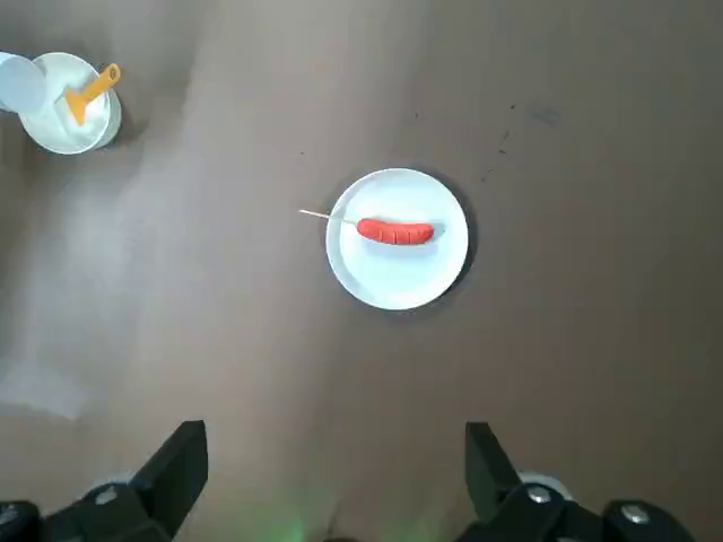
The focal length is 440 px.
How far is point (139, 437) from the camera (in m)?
0.652
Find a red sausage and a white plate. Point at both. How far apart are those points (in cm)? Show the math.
Red sausage: at (395, 234), depth ~ 55.6 cm
White plate: at (395, 283), depth ~ 59.3 cm
Gap in the image plane ~ 6.4 cm
Depth gap = 59.3 - 55.6 = 3.7 cm
Straight-line distance = sqrt(gap in the image plane**2 + depth gap**2) = sqrt(6.4**2 + 3.7**2) = 7.4 cm
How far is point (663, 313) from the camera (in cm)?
58.5
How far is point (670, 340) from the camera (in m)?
0.591
